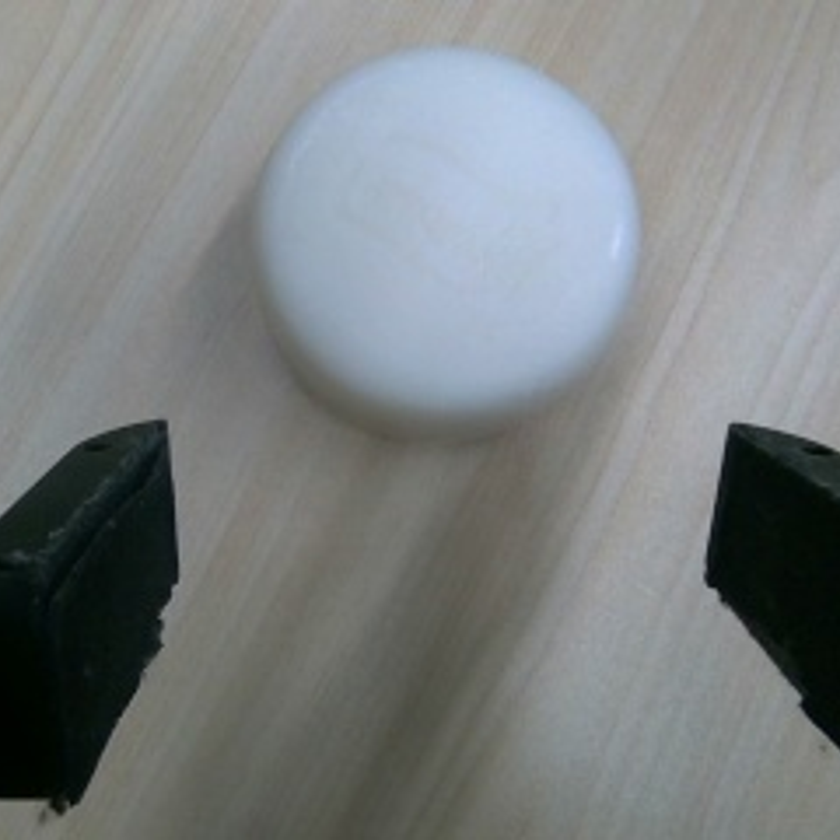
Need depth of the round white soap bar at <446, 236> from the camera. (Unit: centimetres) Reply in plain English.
About 12.0 centimetres from the camera.
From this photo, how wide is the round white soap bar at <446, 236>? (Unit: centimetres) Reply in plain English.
Just about 6.1 centimetres.
